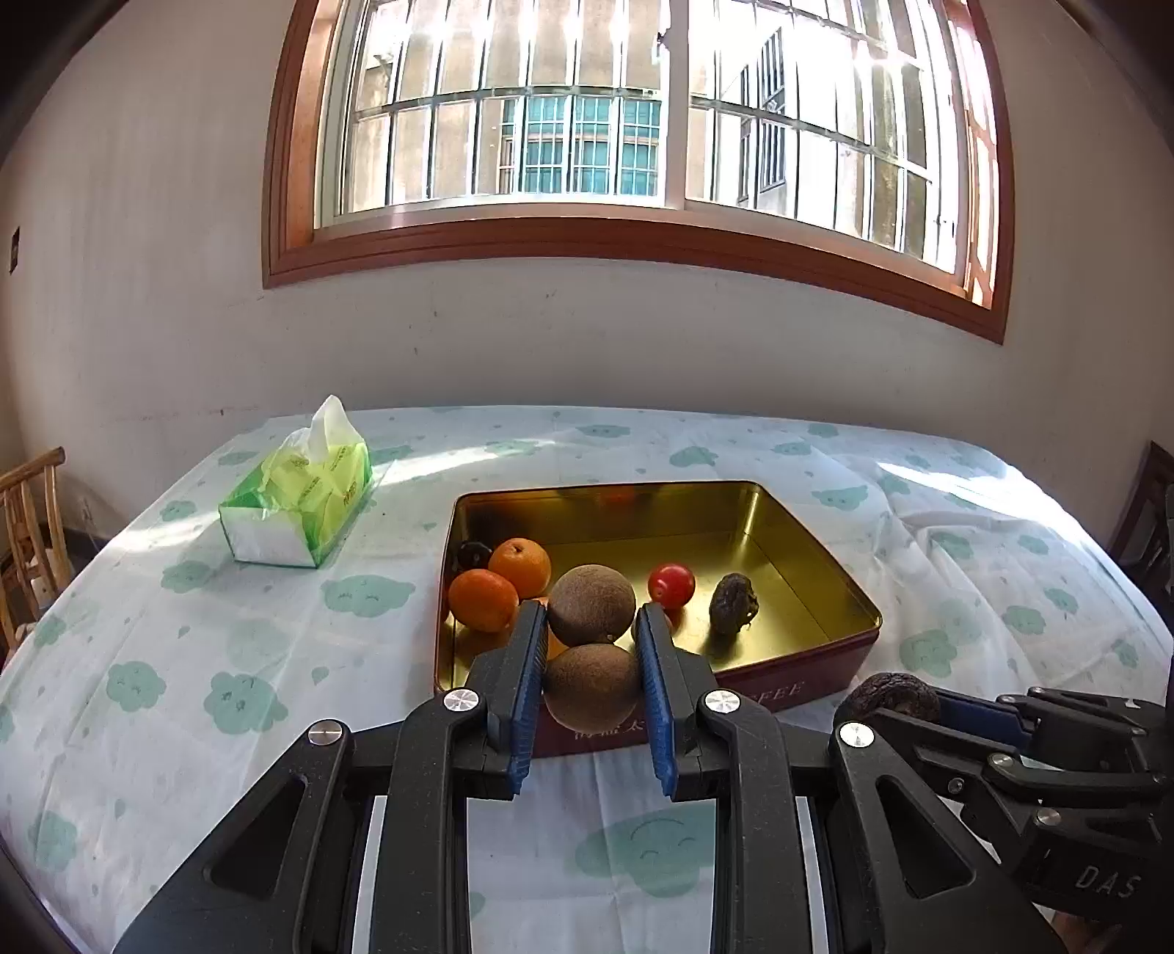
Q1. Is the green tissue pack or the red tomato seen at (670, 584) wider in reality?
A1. The green tissue pack

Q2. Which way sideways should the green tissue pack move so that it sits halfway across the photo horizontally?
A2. Right

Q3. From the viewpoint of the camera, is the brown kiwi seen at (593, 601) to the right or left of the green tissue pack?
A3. Right

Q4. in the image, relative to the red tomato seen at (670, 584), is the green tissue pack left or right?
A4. Left

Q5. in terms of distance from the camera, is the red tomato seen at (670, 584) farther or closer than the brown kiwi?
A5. Farther

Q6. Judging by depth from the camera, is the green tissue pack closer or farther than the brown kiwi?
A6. Farther

